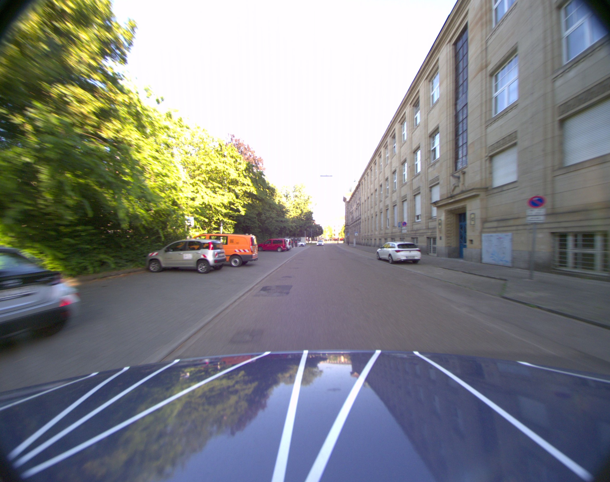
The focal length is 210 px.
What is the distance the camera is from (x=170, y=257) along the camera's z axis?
975cm

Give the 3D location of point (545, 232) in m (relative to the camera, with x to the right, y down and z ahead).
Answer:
(9.12, -0.42, 8.17)

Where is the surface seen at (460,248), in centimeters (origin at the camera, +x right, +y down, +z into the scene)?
(1043, 37, 1450)

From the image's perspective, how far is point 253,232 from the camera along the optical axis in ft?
104

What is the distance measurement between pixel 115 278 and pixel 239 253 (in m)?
5.38

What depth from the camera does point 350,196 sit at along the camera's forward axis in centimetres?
7918

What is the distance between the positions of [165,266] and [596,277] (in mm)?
15952

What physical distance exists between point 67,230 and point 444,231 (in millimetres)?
19672

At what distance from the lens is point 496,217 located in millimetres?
10856

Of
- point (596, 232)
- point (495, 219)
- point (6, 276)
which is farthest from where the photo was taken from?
point (495, 219)

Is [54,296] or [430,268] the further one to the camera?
[430,268]

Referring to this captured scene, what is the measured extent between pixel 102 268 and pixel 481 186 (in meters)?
18.9

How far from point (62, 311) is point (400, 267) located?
13409 millimetres

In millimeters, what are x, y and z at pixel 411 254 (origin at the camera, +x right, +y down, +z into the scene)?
(6399, 683, 12998)

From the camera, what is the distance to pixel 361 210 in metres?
50.8

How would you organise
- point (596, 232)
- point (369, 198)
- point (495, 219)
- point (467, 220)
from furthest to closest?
1. point (369, 198)
2. point (467, 220)
3. point (495, 219)
4. point (596, 232)

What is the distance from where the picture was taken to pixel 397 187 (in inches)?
999

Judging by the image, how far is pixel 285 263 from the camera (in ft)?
52.9

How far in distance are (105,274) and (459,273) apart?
15.7 metres

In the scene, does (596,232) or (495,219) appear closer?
(596,232)

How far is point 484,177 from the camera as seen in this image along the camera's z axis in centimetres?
1155

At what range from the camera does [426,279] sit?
9175 mm
